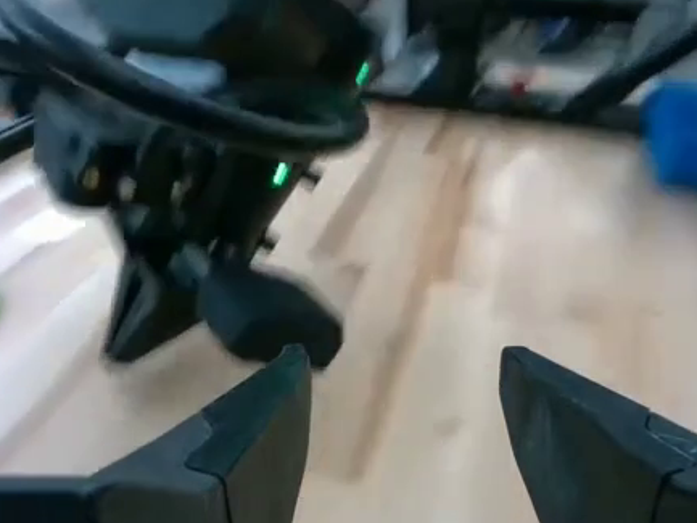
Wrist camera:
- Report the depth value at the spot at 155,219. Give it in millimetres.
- 241 millimetres
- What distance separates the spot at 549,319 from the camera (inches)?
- 12.6 inches
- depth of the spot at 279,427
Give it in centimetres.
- 7.8 centimetres
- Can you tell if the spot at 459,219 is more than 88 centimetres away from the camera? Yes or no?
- no
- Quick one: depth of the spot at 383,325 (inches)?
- 12.4 inches
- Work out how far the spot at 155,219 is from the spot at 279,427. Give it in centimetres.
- 18.6 centimetres
